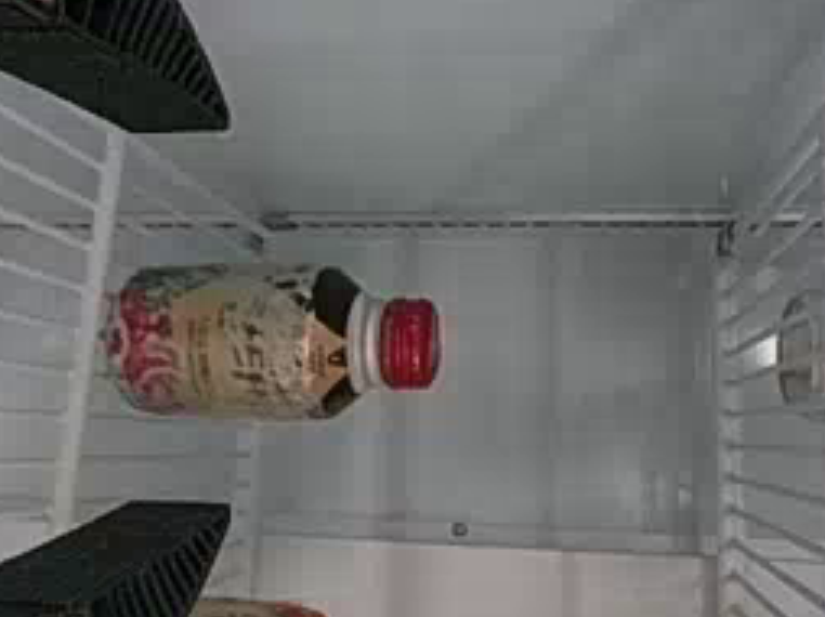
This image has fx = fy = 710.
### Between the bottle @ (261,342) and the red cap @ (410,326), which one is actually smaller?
the red cap

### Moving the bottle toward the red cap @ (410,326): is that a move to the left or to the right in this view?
right

